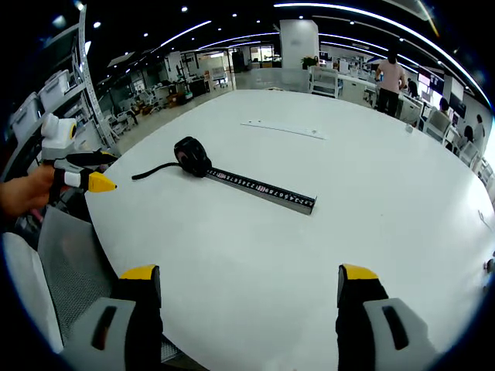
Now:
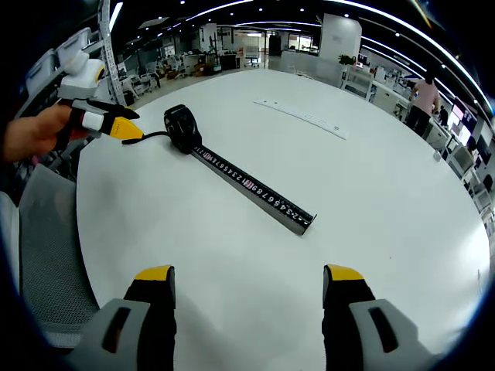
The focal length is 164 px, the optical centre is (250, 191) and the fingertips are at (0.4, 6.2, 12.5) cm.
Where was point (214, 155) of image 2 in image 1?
[227, 173]
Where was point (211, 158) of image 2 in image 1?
[225, 176]
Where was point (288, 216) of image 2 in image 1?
[297, 203]
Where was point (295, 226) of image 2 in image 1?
[303, 209]
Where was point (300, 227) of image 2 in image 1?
[308, 208]
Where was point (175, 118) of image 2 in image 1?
[188, 149]
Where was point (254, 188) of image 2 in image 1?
[267, 190]
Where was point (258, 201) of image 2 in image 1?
[271, 198]
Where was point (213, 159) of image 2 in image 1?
[226, 177]
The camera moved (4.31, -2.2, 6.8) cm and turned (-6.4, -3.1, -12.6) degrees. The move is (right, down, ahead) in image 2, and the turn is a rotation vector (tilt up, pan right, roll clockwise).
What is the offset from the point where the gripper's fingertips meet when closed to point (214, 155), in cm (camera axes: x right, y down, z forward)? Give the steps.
Match in image 1: (227, 173)
Lens distortion: small
Corrected for the turn = (227, 173) rotated by (6.4, 3.1, 12.6) degrees = (242, 151)
Disparity in x = 242 - 214 = 28 px
Pixels from centre = 242 - 250 = -8 px
Depth = (focal length * move right - pixels from centre * move ahead) / disparity = (164 * 4.31 - (-8) * 6.8) / 28 = (706.84 - (-54.4)) / 28 = 761.24 / 28 = 27.2 cm
Right of the camera: about -6.1 cm
Down from the camera: about -6.1 cm
Offset = (right, down, depth) - fingertips = (-6.1, -6.1, 27.2) - (0.4, 6.2, 12.5) = (-6.5, -12.3, 14.7) cm
If I closed now, would that point be between the fingertips? no
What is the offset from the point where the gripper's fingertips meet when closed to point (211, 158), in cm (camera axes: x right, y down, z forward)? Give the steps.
Match in image 1: (225, 176)
Lens distortion: small
Corrected for the turn = (225, 176) rotated by (6.4, 3.1, 12.6) degrees = (240, 153)
Disparity in x = 240 - 211 = 29 px
Pixels from centre = 240 - 250 = -10 px
Depth = (focal length * move right - pixels from centre * move ahead) / disparity = (164 * 4.31 - (-10) * 6.8) / 29 = (706.84 - (-68)) / 29 = 774.84 / 29 = 26.7 cm
Right of the camera: about -6.6 cm
Down from the camera: about -5.5 cm
Offset = (right, down, depth) - fingertips = (-6.6, -5.5, 26.7) - (0.4, 6.2, 12.5) = (-7.0, -11.7, 14.2) cm
If I closed now, would that point be between the fingertips? no
